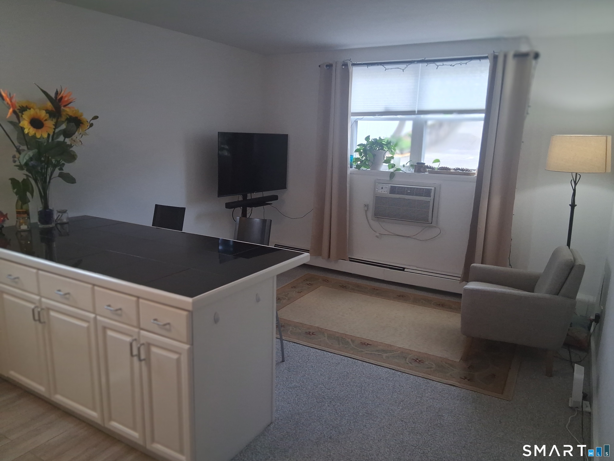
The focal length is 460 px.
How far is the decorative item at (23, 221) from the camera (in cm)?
295.1
